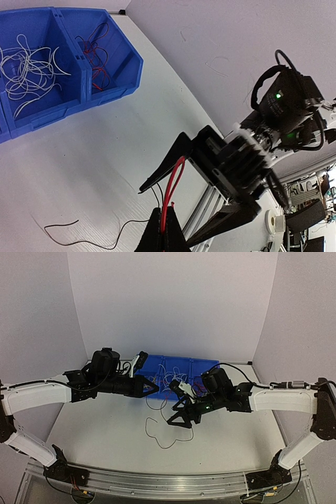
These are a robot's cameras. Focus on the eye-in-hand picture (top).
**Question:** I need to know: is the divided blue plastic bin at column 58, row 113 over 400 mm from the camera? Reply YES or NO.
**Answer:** NO

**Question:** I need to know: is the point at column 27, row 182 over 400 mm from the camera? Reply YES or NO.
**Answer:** NO

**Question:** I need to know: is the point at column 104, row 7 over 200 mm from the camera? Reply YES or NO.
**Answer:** YES

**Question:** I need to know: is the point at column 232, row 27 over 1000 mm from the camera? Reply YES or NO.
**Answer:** NO

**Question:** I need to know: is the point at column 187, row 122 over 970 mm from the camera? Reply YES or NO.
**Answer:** NO

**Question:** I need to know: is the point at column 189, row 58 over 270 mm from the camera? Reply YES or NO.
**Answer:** YES

